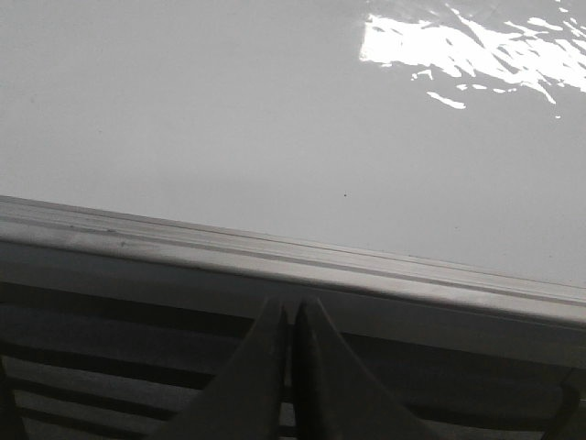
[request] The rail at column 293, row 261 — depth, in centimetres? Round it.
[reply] 20 cm
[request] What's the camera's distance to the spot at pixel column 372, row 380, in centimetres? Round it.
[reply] 8 cm
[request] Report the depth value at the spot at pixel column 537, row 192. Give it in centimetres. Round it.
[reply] 21 cm
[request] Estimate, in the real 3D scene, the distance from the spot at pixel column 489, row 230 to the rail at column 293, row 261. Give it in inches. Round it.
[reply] 4 in
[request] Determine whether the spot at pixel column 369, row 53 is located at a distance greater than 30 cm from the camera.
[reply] no
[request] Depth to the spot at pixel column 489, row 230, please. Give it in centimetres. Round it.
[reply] 21 cm
